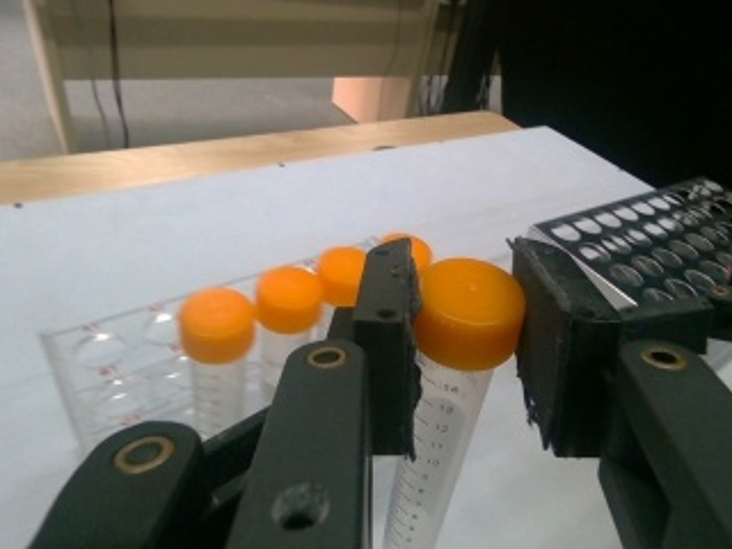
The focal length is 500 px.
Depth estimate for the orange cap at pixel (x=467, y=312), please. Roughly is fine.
The estimated depth of the orange cap at pixel (x=467, y=312) from the camera is 95 millimetres.
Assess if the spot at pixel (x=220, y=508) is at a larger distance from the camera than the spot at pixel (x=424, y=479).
no
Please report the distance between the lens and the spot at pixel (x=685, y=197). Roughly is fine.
From the lens, the spot at pixel (x=685, y=197) is about 378 millimetres away.
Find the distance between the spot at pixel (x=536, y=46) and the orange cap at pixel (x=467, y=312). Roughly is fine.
The Euclidean distance from the spot at pixel (x=536, y=46) to the orange cap at pixel (x=467, y=312) measures 1502 millimetres.
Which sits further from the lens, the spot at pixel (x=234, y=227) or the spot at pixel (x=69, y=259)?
As for the spot at pixel (x=69, y=259) and the spot at pixel (x=234, y=227), the farther away is the spot at pixel (x=234, y=227).
